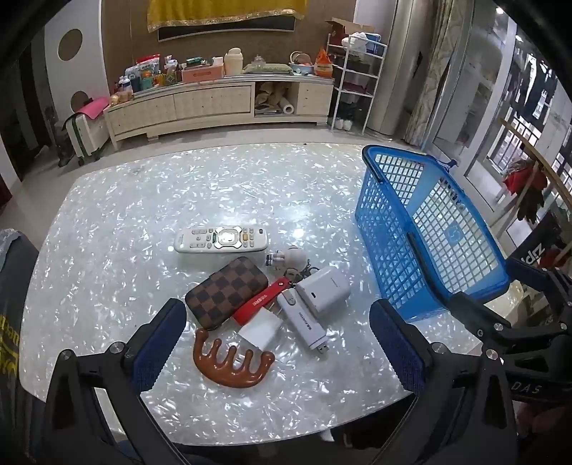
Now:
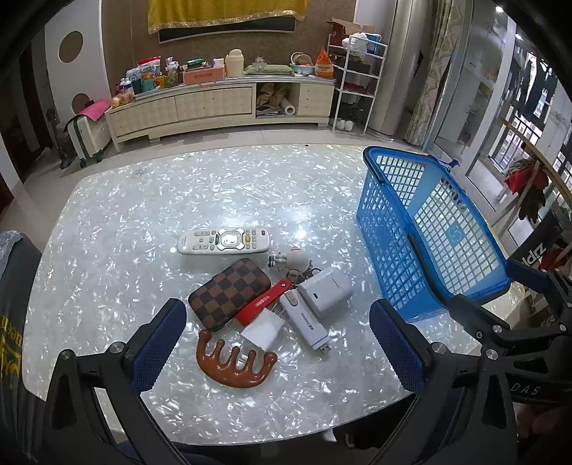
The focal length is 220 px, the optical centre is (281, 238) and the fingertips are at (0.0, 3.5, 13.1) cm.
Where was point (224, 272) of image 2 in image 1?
[221, 271]
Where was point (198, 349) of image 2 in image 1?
[194, 348]
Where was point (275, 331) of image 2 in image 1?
[272, 330]
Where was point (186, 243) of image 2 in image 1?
[183, 241]
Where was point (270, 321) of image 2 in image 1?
[268, 321]
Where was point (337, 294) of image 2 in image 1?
[335, 293]
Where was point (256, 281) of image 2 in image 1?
[253, 280]
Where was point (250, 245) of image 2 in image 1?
[248, 244]
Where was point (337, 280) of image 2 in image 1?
[335, 279]
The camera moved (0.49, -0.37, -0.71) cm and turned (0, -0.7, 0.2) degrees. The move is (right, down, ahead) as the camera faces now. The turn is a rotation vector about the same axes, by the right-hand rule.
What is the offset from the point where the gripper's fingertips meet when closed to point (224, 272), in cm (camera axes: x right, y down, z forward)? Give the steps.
Same point in image 1: (221, 271)
Lens distortion: small
Without the rotation = (221, 271) rotated by (0, 0.7, -0.2) degrees = (224, 271)
Shift in y = 271 - 272 = -1 px, too small to triangulate
Depth ≈ 29.0 cm
Right of the camera ≈ -7.7 cm
Down from the camera ≈ 4.7 cm
From the fingertips = (right, down, depth) - fingertips = (-7.7, 4.7, 29.0) - (0.0, 3.5, 13.1) = (-7.7, 1.2, 15.9) cm
If I closed now, would that point be between the fingertips? no
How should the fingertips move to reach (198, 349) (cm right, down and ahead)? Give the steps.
Same point in image 1: (194, 348)
Lens distortion: too large to triangulate
Depth ≈ 22.7 cm
Right of the camera ≈ -10.0 cm
Down from the camera ≈ 13.4 cm
From the fingertips = (right, down, depth) - fingertips = (-10.0, 13.4, 22.7) - (0.0, 3.5, 13.1) = (-10.0, 9.9, 9.6) cm
If I closed now, would that point be between the fingertips? no
